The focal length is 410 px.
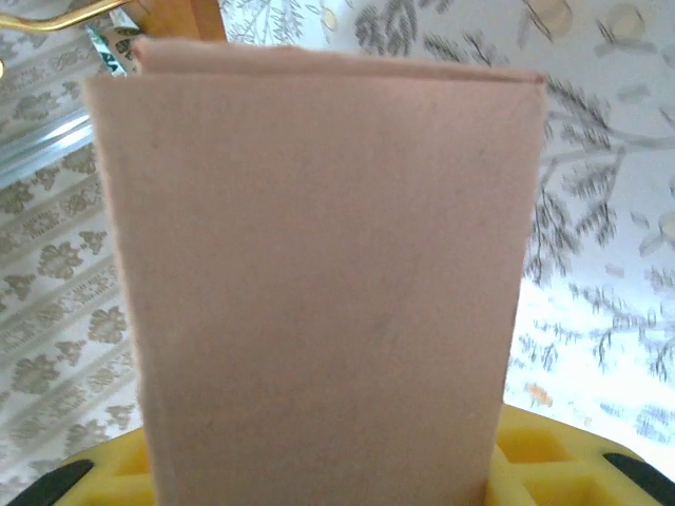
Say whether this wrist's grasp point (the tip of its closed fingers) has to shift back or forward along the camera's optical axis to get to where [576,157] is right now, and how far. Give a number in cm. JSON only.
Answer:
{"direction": "forward", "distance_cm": 2.7}

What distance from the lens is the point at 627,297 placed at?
0.446 feet

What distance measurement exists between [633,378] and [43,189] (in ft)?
2.853

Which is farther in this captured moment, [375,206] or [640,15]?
[640,15]

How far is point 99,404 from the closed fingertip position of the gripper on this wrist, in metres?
0.779

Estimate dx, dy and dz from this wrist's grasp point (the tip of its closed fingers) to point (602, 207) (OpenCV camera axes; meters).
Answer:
(0.078, -0.049, 0.029)

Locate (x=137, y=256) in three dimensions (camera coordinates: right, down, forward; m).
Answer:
(-0.023, 0.000, 0.045)

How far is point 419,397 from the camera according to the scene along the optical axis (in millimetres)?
57

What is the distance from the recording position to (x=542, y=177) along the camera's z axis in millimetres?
134

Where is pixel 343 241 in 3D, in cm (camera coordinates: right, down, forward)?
(0.0, -0.1, 5.0)

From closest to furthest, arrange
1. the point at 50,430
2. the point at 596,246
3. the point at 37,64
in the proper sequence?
1. the point at 596,246
2. the point at 37,64
3. the point at 50,430

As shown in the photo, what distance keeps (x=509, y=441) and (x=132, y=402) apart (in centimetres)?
79.9

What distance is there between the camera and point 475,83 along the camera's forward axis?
0.049 metres

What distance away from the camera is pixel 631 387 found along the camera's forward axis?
160 mm

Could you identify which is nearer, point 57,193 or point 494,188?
point 494,188

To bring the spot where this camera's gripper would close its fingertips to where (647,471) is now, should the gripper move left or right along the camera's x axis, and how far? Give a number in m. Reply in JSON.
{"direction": "right", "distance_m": 0.043}

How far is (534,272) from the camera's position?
0.547 feet

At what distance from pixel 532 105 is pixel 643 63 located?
6.6cm

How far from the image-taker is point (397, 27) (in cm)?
14.6

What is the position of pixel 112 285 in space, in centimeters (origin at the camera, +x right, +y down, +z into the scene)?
(-41.2, 5.9, 73.7)

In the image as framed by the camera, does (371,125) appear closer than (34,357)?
Yes

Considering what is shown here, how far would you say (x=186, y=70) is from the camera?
4.3 cm

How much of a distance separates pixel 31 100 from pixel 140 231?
777 millimetres

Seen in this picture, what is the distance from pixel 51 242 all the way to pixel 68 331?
15.9 cm

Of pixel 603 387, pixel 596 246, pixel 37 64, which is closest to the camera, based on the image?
pixel 596 246

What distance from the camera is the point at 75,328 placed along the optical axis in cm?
71.3
